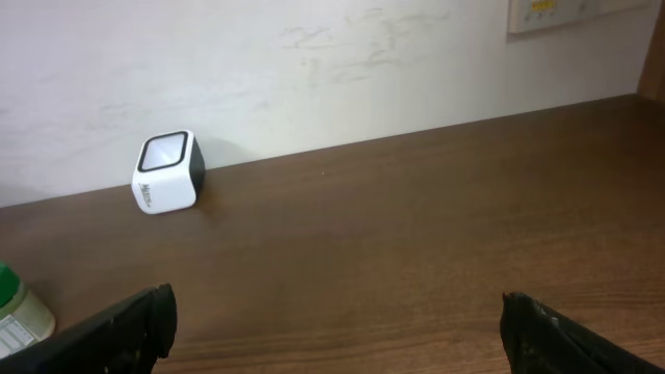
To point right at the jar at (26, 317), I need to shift 283 mm left and 169 mm down.
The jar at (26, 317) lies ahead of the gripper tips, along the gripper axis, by 158 mm.
